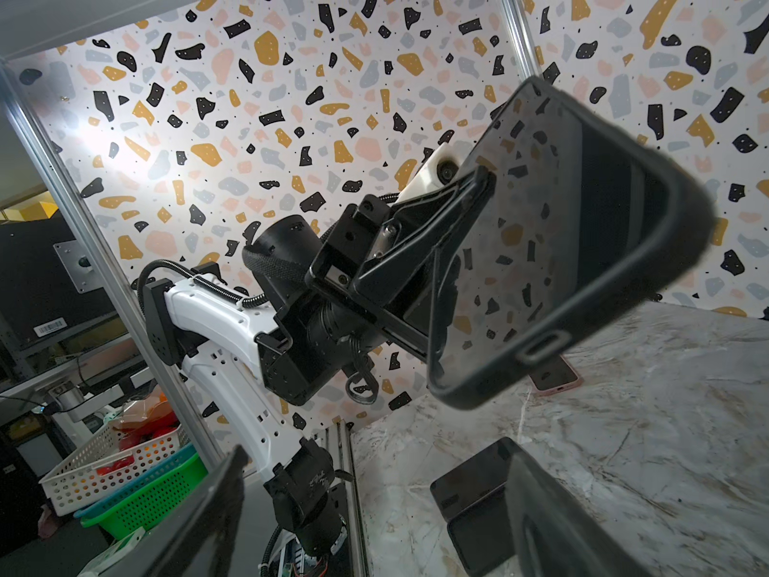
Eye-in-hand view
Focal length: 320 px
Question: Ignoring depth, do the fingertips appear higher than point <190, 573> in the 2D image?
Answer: yes

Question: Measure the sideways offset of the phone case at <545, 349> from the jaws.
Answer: right 3.8cm

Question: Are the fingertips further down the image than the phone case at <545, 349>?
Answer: yes

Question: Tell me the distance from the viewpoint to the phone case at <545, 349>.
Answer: 7.0cm

